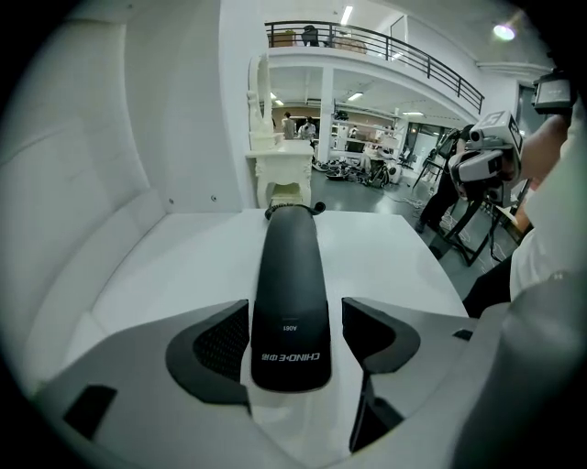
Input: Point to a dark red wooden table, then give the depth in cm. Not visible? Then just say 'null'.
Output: null
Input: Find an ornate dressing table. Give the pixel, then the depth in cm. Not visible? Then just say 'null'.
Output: (x=280, y=169), 87 cm
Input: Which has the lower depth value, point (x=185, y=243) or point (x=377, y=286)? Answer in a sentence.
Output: Point (x=377, y=286) is in front.
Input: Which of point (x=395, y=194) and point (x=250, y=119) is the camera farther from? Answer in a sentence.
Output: That would be point (x=395, y=194).
